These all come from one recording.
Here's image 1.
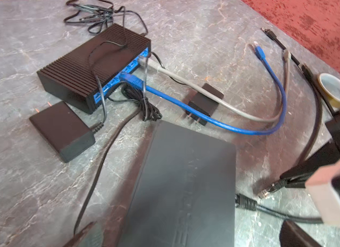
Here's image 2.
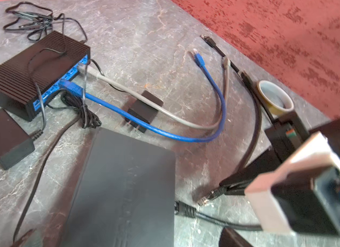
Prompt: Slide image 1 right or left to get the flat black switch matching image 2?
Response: left

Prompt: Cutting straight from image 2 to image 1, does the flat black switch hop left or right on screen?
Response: right

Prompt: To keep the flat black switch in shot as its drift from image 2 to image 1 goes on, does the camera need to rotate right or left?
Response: right

